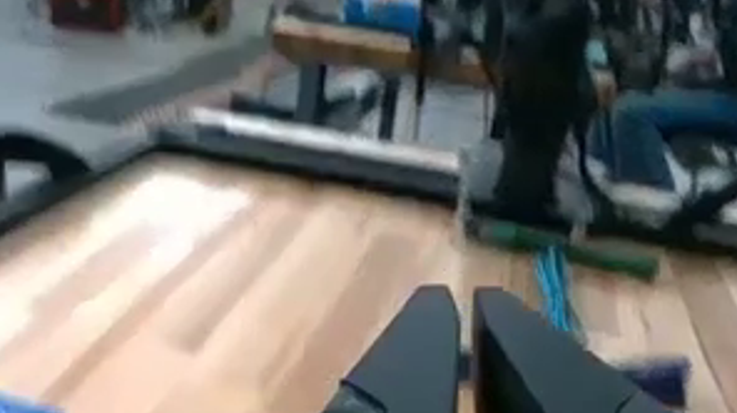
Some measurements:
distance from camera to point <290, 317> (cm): 54
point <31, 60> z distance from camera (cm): 462
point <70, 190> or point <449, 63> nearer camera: point <70, 190>
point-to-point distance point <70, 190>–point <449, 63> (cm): 119
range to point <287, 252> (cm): 64
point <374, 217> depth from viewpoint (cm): 73
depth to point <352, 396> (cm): 7
